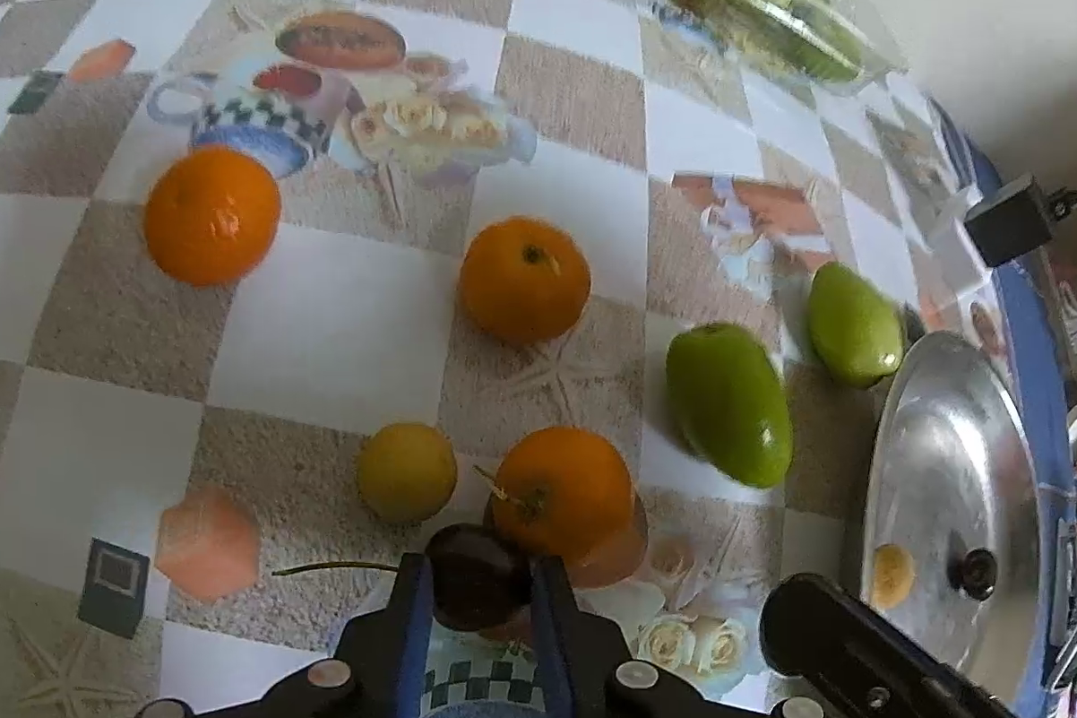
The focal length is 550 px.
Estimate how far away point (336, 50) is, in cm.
17.5
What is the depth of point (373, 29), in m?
0.18
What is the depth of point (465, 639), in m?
0.14
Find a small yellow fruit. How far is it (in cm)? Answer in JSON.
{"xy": [408, 473], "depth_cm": 13.2}
